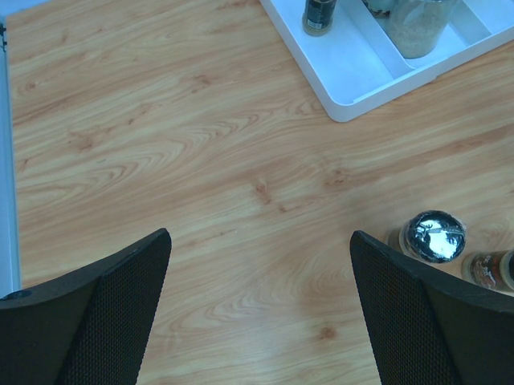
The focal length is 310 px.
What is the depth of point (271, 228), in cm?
36.2
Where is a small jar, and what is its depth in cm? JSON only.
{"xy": [416, 24], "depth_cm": 33.7}
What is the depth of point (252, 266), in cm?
35.4
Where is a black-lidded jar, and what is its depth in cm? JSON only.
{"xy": [318, 14], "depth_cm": 38.2}
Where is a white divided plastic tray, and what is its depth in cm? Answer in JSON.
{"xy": [354, 67], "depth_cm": 39.7}
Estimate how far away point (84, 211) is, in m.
0.400
